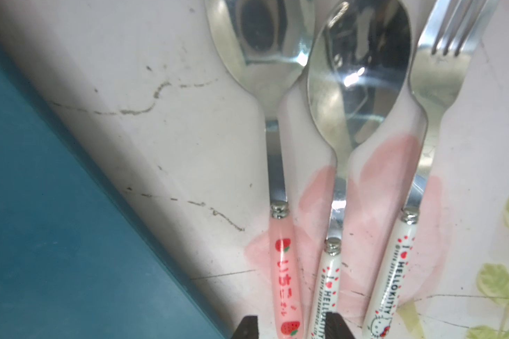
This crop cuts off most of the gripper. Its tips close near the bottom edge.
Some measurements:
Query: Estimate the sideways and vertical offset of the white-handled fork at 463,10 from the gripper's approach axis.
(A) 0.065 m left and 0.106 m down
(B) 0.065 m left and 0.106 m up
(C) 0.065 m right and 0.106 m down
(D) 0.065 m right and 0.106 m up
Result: (D)
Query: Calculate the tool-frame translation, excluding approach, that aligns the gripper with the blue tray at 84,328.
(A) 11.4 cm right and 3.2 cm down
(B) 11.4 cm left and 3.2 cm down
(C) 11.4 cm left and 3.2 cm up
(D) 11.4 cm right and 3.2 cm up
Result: (B)
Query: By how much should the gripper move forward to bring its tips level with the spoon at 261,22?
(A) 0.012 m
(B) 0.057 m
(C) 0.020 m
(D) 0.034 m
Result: (D)
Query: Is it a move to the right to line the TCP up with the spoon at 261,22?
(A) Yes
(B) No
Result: (B)
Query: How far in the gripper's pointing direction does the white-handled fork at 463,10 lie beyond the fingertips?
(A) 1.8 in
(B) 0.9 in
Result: (A)
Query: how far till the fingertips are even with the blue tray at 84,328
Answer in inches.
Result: 0.8 in.
